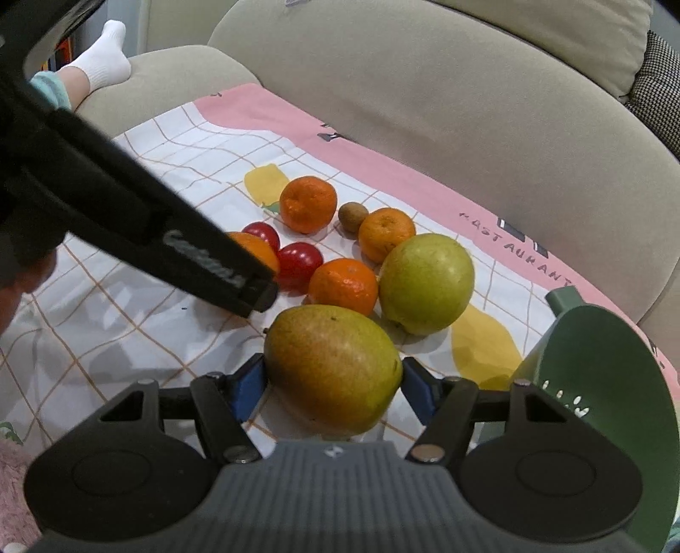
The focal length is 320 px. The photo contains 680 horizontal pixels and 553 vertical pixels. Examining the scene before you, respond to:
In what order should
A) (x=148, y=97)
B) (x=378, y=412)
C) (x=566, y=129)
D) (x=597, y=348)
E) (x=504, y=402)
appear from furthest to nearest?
1. (x=148, y=97)
2. (x=566, y=129)
3. (x=597, y=348)
4. (x=378, y=412)
5. (x=504, y=402)

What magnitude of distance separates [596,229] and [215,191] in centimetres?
48.1

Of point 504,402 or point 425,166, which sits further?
point 425,166

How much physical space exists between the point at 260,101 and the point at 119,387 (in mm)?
467

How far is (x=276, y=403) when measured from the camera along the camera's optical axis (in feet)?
0.54

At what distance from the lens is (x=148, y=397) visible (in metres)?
0.07

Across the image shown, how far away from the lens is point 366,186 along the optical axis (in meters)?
0.34

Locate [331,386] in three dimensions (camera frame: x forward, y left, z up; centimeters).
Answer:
(10.9, 0.2, -3.6)

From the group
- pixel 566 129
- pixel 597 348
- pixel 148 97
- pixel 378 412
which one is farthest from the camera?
pixel 148 97

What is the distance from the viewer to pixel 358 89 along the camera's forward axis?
0.42 meters

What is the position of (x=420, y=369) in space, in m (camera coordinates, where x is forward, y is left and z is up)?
(0.119, -0.032, -0.032)

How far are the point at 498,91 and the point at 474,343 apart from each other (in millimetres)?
354

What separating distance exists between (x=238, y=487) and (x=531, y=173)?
46.0 centimetres

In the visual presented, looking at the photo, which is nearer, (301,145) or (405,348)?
(405,348)

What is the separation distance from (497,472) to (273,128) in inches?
17.14

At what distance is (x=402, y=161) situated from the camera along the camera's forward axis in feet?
1.42

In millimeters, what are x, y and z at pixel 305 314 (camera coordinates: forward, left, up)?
(125, 13, -11)

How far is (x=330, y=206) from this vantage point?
244 mm

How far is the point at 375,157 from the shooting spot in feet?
1.29

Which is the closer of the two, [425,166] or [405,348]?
[405,348]

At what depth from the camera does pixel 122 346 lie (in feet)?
0.53

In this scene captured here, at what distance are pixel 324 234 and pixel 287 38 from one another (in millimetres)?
433

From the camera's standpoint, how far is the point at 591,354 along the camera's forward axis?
16.1 cm
